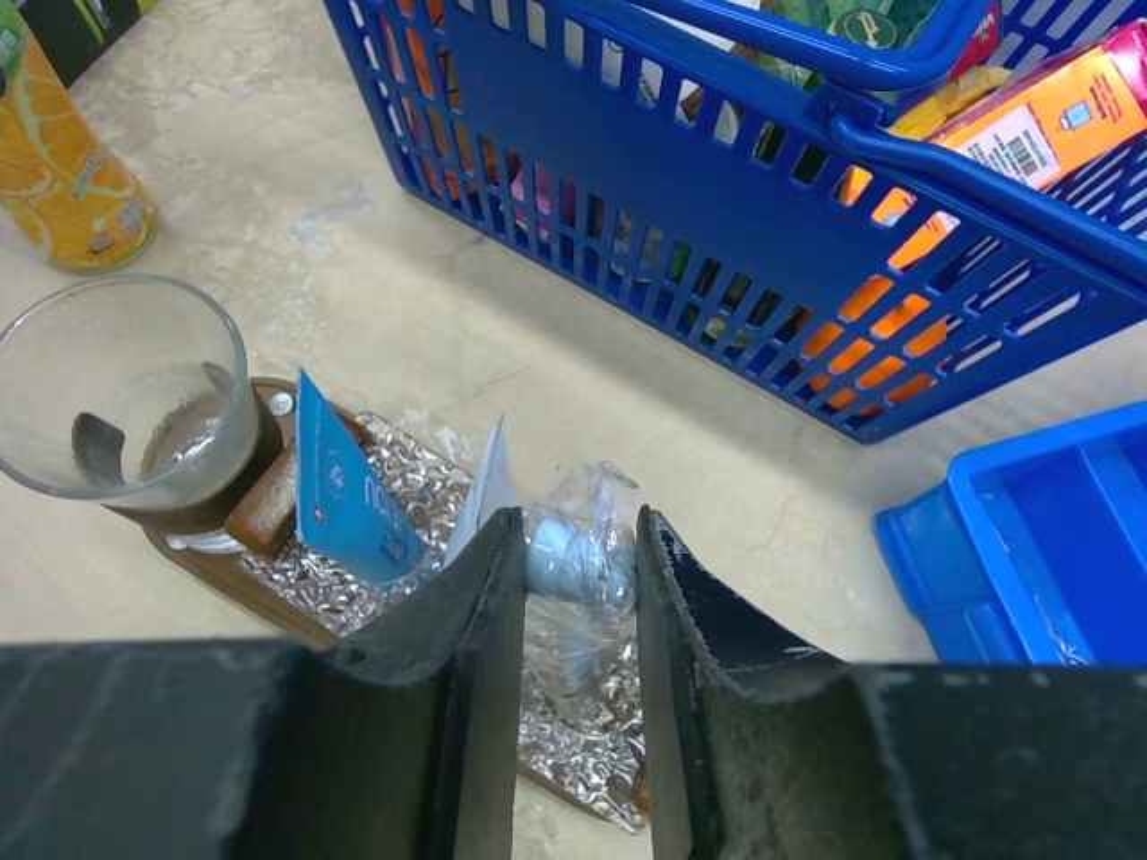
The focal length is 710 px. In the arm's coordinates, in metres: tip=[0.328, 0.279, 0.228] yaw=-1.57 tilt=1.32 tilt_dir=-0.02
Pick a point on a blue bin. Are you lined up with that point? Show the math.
Blue bin: at (699, 228)
Spot straight below the gripper: (581, 525)
Error right in the image ≈ 0.057 m
Error up in the image ≈ 0.167 m
Image right, in the arm's axes = (cos(yaw), sin(yaw)) = (cos(-1.57), sin(-1.57)) = (0.001, -1.000)
Image up, in the arm's axes = (-sin(yaw), cos(yaw)) = (1.000, 0.001)
Move = error right · image right + error up · image up = 0.057 · (0.001, -1.000) + 0.167 · (1.000, 0.001) = (0.167, -0.057) m
New position = tip + move = (0.328, 0.279) + (0.167, -0.057) = (0.495, 0.222) m
Length of the move = √(0.167² + (-0.057)²) = 0.176 m
Lined up (within 0.02 m)? 0.176 ≥ 0.02, so no
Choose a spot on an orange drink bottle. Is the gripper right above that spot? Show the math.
Orange drink bottle: at (68, 192)
Spot straight below the gripper: (581, 525)
Error right in the image ≈ -0.246 m
Error up in the image ≈ 0.209 m
Image right, in the arm's axes = (cos(yaw), sin(yaw)) = (cos(-1.57), sin(-1.57)) = (0.001, -1.000)
Image up, in the arm's axes = (-sin(yaw), cos(yaw)) = (1.000, 0.001)
Move = error right · image right + error up · image up = -0.246 · (0.001, -1.000) + 0.209 · (1.000, 0.001) = (0.209, 0.246) m
New position = tip + move = (0.328, 0.279) + (0.209, 0.246) = (0.537, 0.525) m
Length of the move = √(0.209² + 0.246²) = 0.323 m
Lined up (within 0.02 m)? 0.323 ≥ 0.02, so no
